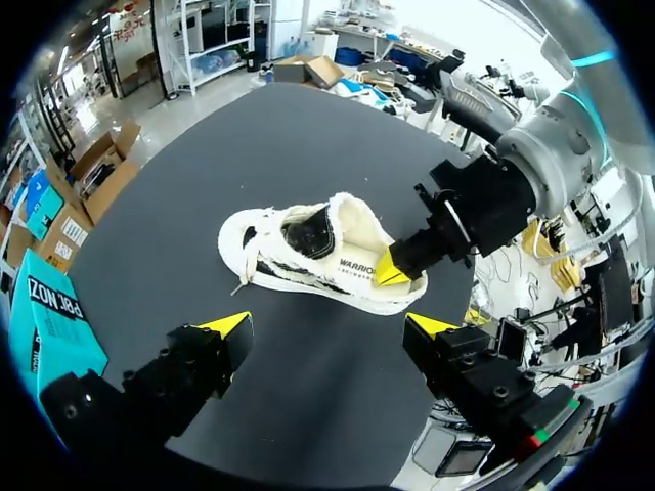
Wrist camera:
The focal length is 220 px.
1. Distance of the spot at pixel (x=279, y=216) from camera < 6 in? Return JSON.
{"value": false}
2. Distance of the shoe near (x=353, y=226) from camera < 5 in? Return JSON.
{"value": false}
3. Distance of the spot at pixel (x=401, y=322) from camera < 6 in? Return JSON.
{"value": false}
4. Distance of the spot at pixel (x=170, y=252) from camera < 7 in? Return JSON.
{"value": false}
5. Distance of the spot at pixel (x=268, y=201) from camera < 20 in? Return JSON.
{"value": true}
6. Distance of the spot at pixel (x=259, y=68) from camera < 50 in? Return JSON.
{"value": false}
